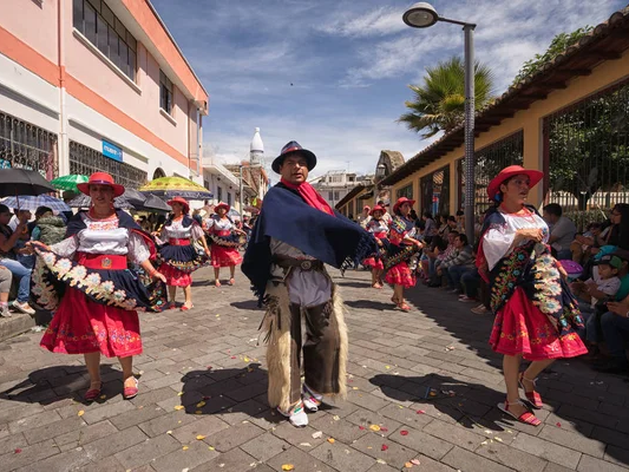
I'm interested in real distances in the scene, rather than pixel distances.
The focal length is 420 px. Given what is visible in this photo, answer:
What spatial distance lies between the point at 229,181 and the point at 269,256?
29284 mm

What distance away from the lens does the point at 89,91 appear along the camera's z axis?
10976mm

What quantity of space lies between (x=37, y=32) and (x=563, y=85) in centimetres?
1024

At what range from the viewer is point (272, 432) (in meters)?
2.98

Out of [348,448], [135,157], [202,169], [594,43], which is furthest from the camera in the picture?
[202,169]

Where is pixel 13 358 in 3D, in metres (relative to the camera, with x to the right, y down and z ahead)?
(-3.35, 1.36, 4.70)

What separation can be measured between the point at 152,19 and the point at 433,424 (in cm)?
1654

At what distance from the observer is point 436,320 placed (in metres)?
6.36

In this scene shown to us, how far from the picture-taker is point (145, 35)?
1433 centimetres

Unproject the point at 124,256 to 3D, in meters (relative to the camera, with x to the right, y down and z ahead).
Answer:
(-1.63, 0.18, 3.62)

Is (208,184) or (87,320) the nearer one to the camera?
(87,320)

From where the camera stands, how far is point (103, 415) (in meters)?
3.26

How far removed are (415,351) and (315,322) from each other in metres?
2.12

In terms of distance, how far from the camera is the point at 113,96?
41.1 feet

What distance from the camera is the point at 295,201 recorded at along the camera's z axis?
9.66 feet

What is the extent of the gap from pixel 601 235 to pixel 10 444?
7.00 m

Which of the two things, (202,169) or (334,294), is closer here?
(334,294)

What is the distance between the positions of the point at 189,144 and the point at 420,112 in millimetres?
11399

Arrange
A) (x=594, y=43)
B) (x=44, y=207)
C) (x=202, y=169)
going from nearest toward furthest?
(x=594, y=43) < (x=44, y=207) < (x=202, y=169)

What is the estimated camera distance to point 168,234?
282 inches

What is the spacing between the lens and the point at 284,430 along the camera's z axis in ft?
9.90

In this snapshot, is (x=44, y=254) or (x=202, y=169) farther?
(x=202, y=169)

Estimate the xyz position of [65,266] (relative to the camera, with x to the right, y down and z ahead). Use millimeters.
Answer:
(-1993, 241, 3376)
